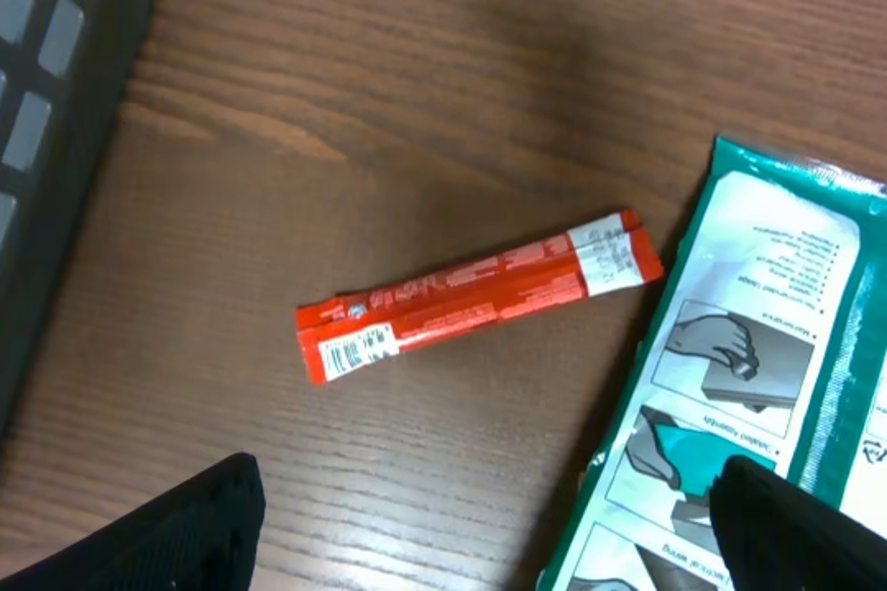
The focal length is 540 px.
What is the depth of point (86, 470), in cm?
22.5
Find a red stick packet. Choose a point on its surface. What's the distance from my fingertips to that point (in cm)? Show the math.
Where the fingertips would meet: pixel (477, 484), depth ≈ 9.5 cm
Red stick packet: pixel (478, 294), depth ≈ 22.5 cm
Ahead = object depth − fingertip depth = 22.5 − 9.5 = 13.0 cm
Right of the fingertips ≈ -0.1 cm
Down from the fingertips ≈ -3.4 cm
Distance = √(ahead² + right² + down²) = √(13.0² + (-0.1)² + (-3.4)²) = 13.4 cm
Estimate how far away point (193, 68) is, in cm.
24.2
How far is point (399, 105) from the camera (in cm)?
24.3
